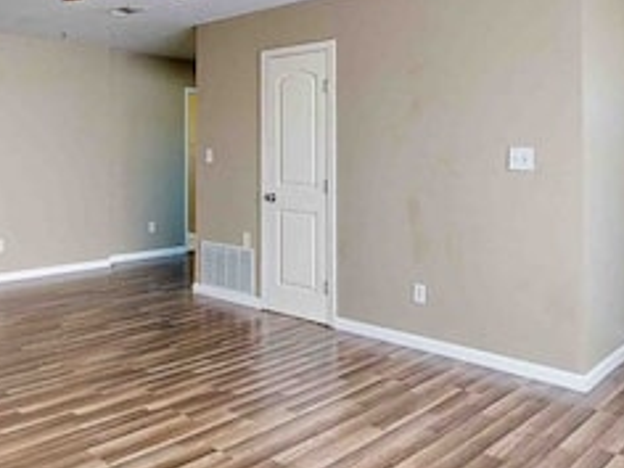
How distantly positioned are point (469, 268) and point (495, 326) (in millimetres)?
361

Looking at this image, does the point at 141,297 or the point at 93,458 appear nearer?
the point at 93,458

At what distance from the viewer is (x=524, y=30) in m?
4.06

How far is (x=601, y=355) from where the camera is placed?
431 cm

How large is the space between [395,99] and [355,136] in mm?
417

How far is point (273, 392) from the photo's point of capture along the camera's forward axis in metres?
3.84

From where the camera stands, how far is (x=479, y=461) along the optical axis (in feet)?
10.4

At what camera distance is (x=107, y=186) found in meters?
7.29

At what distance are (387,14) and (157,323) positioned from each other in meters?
2.74

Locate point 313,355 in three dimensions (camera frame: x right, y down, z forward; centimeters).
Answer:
(-3, 74, 454)

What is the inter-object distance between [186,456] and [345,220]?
2436 mm

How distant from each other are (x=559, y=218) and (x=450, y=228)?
67cm

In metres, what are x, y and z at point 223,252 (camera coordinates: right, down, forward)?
(-0.79, 0.14, 5.99)

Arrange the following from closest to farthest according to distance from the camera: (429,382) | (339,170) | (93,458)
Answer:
(93,458), (429,382), (339,170)

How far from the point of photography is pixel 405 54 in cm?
460

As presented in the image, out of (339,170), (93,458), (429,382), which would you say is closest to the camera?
(93,458)

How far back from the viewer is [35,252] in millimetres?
6685

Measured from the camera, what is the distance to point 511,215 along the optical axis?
14.0 ft

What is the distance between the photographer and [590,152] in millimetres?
4031

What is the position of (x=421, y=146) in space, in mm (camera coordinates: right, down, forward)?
(676, -585, 4610)

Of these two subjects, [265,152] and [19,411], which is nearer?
[19,411]

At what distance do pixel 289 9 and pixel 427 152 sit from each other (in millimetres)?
1624

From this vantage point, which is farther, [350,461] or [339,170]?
[339,170]
